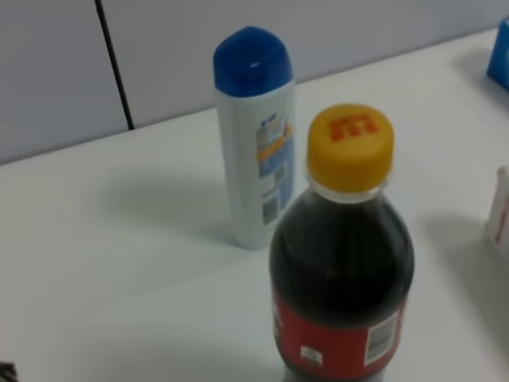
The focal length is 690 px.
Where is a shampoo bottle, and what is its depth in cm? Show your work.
Location: (256, 135)
Endpoints: (220, 140), (294, 133)
Apparent span = √((294 - 220)² + (140 - 133)²) = 74 px
Actual span ≈ 4.4 cm
Depth = focal length · actual span / apparent span = 690 · 4.4 / 74 = 41.0 cm
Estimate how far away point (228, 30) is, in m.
0.539
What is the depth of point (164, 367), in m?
0.426
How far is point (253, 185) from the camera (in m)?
0.429
